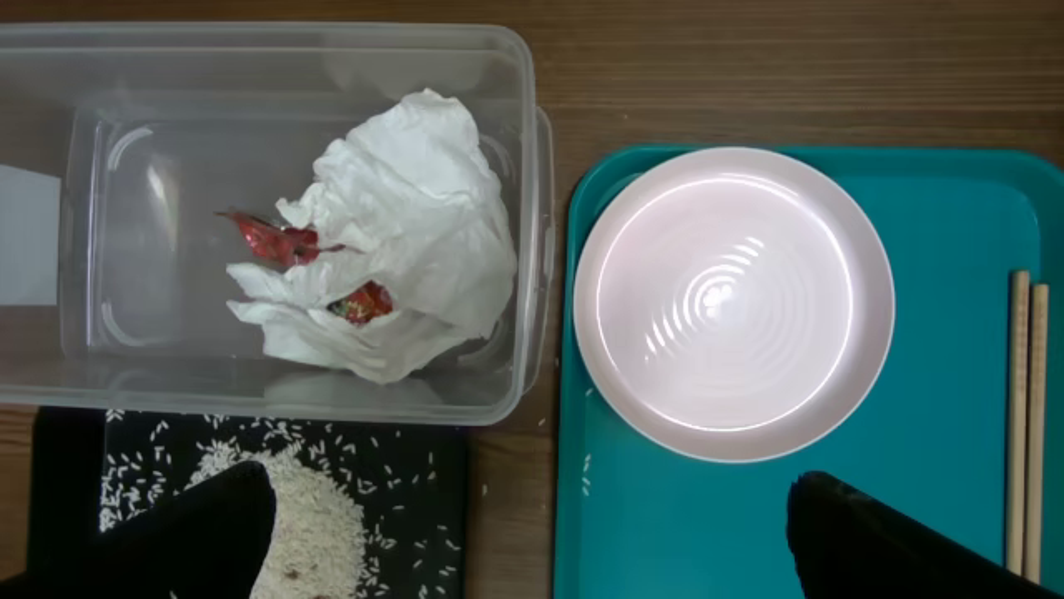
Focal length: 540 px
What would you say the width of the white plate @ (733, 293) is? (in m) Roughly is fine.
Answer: About 0.18 metres.
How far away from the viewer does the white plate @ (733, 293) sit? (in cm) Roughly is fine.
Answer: About 33 centimetres.
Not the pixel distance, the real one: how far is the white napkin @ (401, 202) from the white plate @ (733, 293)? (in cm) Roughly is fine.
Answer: About 21 centimetres.
